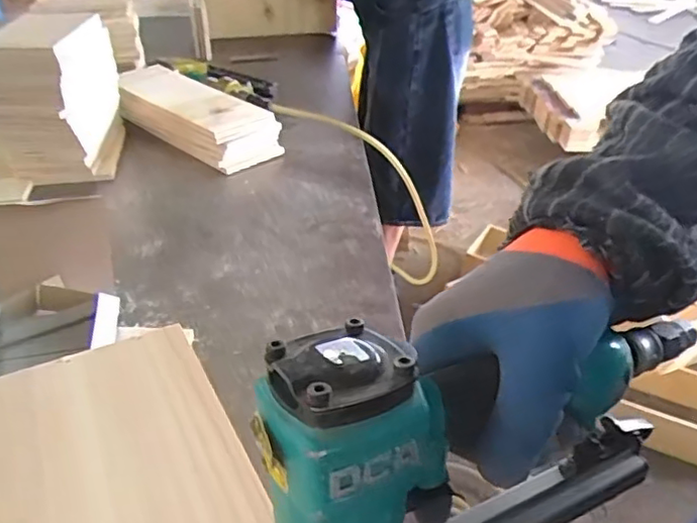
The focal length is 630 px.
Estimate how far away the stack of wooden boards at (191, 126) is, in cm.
111.1
